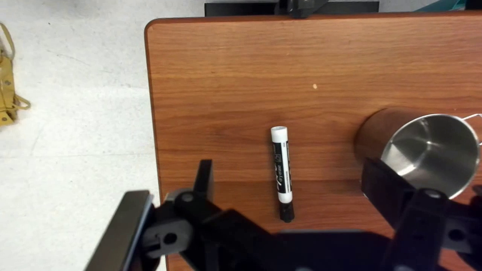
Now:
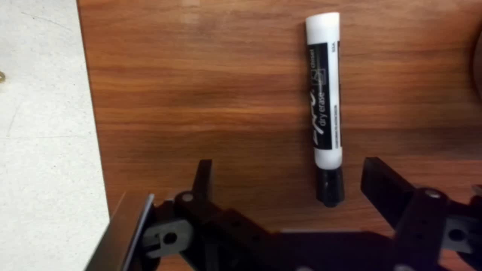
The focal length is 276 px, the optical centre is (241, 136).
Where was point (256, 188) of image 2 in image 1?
[248, 212]
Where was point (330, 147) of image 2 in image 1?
[285, 192]
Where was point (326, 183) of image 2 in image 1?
[284, 210]
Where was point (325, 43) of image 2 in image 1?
[279, 143]
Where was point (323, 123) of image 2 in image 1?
[280, 180]
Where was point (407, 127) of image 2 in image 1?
[327, 180]
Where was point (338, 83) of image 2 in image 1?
[287, 161]
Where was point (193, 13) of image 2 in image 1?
[216, 125]
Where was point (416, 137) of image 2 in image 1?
[332, 185]
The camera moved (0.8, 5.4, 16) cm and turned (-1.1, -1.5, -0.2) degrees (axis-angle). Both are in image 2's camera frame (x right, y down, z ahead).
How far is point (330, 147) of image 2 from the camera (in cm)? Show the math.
Same point in image 1: (285, 192)
Lens distortion: small
With the camera's turn undone = (285, 192) rotated by (1.1, 1.5, 0.2) degrees = (292, 187)
Shift in y = 187 - 147 = 40 px
Pixels from centre = 187 - 136 = 51 px
Depth = (focal length × move down - pixels from centre × move ahead) / shift = (276 × 5.4 - 51 × 16) / 40 = (1490.4 - 816) / 40 = 674.4 / 40 = 16.9 cm
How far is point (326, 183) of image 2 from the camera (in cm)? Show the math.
Same point in image 1: (284, 210)
Lens distortion: small
With the camera's turn undone = (284, 210) rotated by (1.1, 1.5, 0.2) degrees = (291, 205)
Shift in x = 291 - 326 = -35 px
Pixels from centre = 291 - 241 = 50 px
Depth = (focal length × move right - pixels from centre × move ahead) / shift = (276 × 0.8 - 50 × 16) / (-35) = (220.8 - 800) / (-35) = -579.2 / (-35) = 16.5 cm
